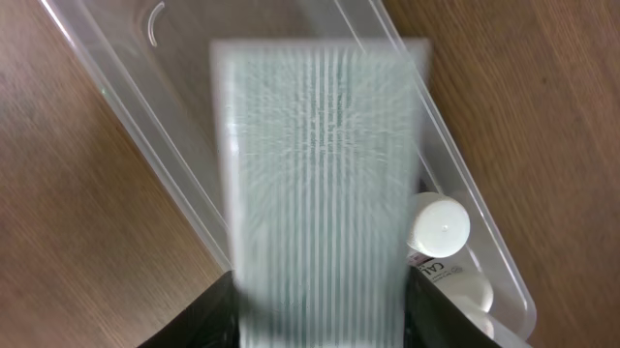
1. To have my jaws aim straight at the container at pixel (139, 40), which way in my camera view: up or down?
Up.
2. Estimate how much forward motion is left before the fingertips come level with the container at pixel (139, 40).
18.2 cm.
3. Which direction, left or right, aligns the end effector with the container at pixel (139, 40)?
Left.
